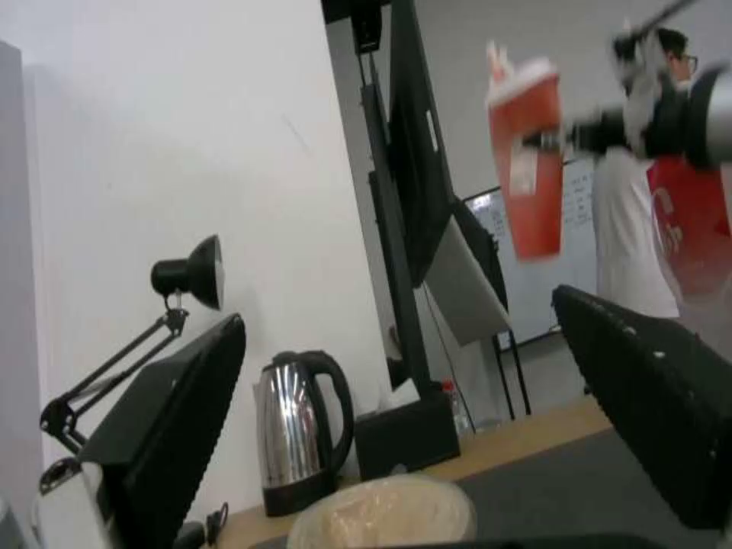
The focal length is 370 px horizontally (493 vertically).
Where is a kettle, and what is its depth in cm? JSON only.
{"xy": [301, 462], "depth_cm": 79.8}
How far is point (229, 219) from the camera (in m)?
1.02
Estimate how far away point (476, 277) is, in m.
1.90
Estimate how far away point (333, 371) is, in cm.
83.4
